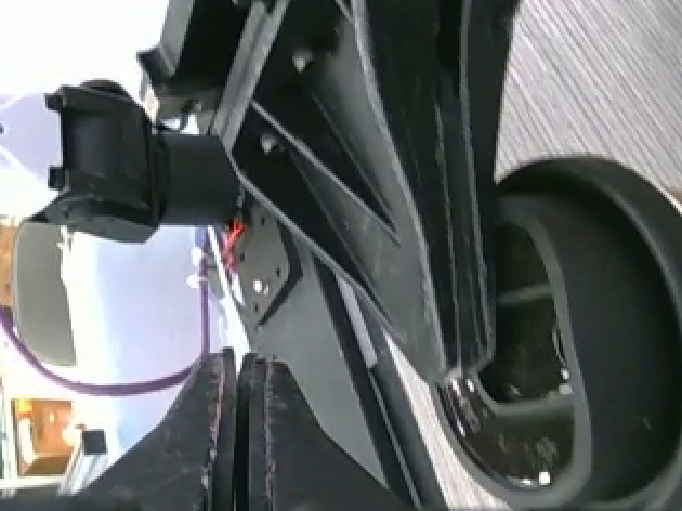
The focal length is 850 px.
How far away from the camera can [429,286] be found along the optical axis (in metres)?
0.191

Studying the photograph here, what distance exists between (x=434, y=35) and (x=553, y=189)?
0.045m

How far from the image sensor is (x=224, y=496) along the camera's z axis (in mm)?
83

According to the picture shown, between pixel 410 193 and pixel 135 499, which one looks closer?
pixel 135 499

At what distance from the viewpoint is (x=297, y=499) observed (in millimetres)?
82

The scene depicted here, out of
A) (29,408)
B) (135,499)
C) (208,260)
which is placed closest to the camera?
(135,499)

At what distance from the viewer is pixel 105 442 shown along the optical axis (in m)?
0.902

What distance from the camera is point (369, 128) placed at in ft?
0.620

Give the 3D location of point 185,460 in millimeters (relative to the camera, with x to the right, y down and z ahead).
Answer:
(-17, 23, 93)

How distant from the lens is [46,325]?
55.02 inches

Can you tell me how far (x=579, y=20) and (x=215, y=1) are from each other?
17.8 cm

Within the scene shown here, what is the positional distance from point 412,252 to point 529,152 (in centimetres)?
17.1

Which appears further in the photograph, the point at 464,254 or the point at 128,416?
the point at 128,416

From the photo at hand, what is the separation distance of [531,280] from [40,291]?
1.372 meters

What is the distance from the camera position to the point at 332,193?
8.31 inches

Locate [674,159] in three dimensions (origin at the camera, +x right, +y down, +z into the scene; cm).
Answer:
(10.9, -3.1, 28.8)

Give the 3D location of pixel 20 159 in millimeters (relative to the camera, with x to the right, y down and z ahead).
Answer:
(-175, -53, 451)

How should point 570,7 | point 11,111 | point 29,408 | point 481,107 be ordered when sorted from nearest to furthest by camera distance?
point 481,107 → point 570,7 → point 11,111 → point 29,408

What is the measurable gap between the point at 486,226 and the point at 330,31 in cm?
5.5

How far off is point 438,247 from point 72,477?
87.7 cm

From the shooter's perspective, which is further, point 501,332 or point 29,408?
point 29,408

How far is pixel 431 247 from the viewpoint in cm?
18.8

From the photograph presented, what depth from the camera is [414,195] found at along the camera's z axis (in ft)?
0.599
